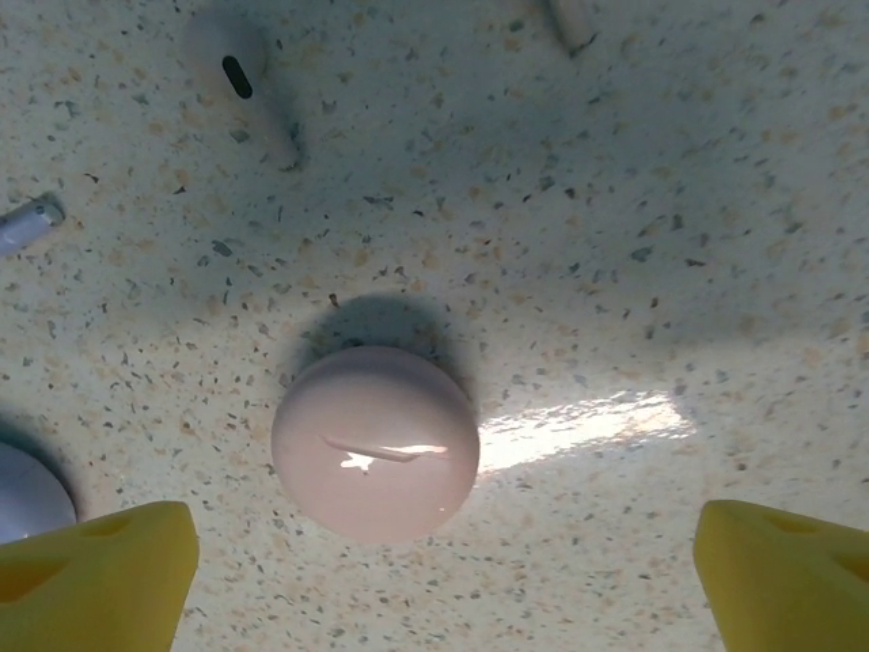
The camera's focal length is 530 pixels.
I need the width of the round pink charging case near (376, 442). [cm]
about 5cm
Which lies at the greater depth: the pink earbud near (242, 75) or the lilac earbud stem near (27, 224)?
the lilac earbud stem
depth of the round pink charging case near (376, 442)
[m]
about 0.12m
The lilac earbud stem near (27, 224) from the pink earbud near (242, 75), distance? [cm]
about 7cm
